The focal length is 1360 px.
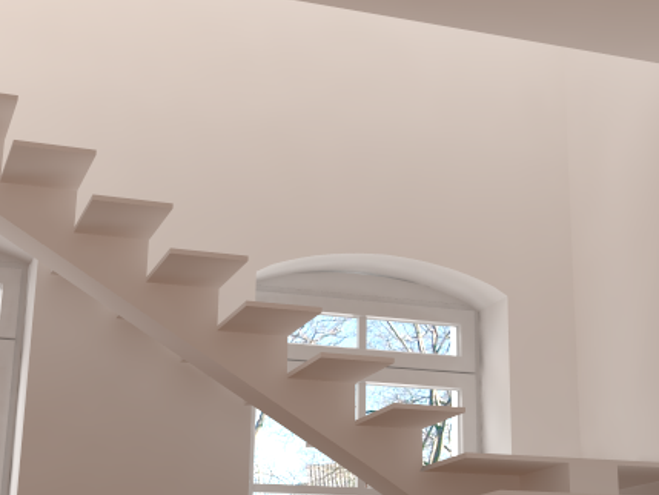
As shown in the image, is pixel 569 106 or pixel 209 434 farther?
pixel 569 106

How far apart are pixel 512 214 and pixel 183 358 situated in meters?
2.06

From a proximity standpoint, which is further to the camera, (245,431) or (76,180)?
(245,431)

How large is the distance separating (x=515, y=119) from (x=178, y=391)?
231 cm

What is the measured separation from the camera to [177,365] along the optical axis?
6.20 metres

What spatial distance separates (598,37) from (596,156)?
120cm

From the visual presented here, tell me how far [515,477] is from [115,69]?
8.65ft

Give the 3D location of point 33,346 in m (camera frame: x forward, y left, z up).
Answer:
(6.02, 1.28, -0.42)

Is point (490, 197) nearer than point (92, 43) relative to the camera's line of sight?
No

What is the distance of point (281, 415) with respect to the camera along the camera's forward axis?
18.7 ft

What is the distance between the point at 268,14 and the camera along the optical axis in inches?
268

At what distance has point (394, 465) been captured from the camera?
569 cm

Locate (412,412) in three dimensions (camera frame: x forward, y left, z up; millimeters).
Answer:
(5369, -327, -646)

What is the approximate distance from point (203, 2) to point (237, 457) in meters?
2.22

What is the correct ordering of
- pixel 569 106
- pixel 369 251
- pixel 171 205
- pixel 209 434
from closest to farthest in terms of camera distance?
1. pixel 171 205
2. pixel 209 434
3. pixel 369 251
4. pixel 569 106

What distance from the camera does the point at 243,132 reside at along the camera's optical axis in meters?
6.60

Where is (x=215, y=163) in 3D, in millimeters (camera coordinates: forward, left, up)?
(6513, 537, 400)

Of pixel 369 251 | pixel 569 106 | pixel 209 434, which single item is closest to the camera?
pixel 209 434

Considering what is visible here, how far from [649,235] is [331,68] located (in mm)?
1799

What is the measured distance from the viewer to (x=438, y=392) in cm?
886

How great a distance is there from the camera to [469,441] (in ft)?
22.7

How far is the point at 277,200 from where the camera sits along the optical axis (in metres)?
6.56

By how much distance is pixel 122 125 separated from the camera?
6415 millimetres
